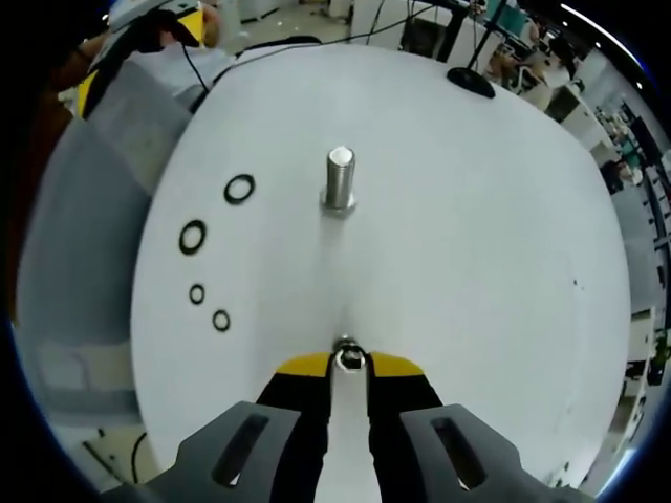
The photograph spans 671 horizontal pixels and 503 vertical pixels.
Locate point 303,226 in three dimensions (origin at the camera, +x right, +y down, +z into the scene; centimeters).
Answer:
(-3.3, -2.5, 18.6)

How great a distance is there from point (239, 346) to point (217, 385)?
0.05 m

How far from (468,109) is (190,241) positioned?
416mm

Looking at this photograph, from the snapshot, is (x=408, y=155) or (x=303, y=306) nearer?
(x=303, y=306)

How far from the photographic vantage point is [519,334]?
0.17 m

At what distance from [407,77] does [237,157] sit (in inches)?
11.61

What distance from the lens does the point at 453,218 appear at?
0.20 metres

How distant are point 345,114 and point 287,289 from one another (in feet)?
0.68

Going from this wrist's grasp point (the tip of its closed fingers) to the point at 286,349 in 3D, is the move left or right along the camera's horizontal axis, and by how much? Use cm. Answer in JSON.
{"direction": "left", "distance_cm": 4.8}

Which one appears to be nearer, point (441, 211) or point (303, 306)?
point (303, 306)

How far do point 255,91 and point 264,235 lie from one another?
0.768 ft

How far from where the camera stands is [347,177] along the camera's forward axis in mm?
144

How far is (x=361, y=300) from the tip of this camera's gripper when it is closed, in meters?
0.06

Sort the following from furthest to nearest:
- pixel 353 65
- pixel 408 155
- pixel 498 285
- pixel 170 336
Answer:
pixel 353 65
pixel 408 155
pixel 498 285
pixel 170 336

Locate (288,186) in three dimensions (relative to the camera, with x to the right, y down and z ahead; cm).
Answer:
(-5.0, -6.6, 19.6)

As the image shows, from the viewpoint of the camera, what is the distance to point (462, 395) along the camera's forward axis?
0.504ft

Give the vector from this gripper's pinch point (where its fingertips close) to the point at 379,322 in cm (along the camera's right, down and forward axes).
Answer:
(2.5, -1.0, 4.4)

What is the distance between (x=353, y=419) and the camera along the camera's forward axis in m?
0.15

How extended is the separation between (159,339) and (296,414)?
0.19 metres

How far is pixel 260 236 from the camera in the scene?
182mm

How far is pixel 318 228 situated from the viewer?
18.6cm

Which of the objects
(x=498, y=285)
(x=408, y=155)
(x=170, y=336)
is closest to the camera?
(x=170, y=336)

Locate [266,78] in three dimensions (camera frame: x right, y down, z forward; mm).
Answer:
(-119, -278, 248)

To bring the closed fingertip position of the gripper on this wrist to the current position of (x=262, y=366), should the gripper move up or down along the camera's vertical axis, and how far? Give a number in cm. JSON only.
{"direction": "down", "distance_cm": 2.6}

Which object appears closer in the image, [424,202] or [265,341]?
[265,341]

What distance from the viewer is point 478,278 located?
0.601 feet

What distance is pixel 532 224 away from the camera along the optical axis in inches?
8.10
